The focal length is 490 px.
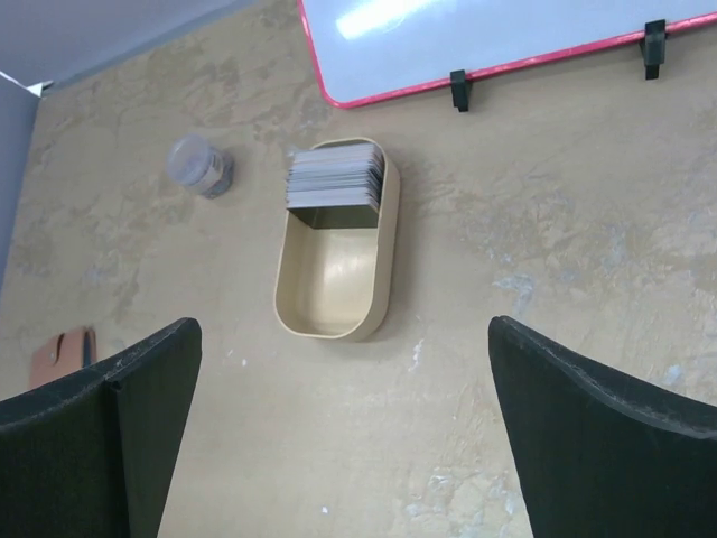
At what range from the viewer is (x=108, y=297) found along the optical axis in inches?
24.23

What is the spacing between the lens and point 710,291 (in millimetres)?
342

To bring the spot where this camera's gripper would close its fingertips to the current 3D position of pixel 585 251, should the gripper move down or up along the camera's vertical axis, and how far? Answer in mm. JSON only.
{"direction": "up", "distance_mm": 31}

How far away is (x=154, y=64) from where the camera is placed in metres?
0.70

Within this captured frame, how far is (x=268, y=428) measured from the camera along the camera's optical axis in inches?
18.39

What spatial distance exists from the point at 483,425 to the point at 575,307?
0.12 m

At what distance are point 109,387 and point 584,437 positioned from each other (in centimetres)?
9.0

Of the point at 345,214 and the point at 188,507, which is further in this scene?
the point at 188,507

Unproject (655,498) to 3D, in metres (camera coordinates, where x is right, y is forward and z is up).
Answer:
(0.043, 0.069, -0.033)

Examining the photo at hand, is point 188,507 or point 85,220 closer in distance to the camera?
point 188,507

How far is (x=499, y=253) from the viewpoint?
414mm

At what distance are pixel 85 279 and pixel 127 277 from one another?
0.08 metres

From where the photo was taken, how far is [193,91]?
645mm

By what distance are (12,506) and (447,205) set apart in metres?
0.41

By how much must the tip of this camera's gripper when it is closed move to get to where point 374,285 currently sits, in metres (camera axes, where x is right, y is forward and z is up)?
(0.018, 0.259, 0.004)

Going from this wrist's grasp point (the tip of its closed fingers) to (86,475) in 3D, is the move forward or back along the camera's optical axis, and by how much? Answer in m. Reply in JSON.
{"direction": "back", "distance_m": 0.066}

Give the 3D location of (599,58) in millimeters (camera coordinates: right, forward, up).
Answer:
(206, 418, 179)

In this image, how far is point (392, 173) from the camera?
0.44m

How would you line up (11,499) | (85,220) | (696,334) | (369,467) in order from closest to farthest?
(11,499), (696,334), (369,467), (85,220)

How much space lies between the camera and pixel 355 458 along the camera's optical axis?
0.42 m

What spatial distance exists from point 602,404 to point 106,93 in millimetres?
832

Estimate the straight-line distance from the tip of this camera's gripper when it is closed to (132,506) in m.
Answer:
0.07

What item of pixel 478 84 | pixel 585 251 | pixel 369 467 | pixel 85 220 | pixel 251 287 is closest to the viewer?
pixel 585 251

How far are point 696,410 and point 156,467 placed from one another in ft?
0.36

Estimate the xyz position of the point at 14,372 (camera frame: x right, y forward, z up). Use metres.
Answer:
(-0.483, 0.663, -0.145)

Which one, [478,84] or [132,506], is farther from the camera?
[478,84]

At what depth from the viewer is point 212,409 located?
0.50 m
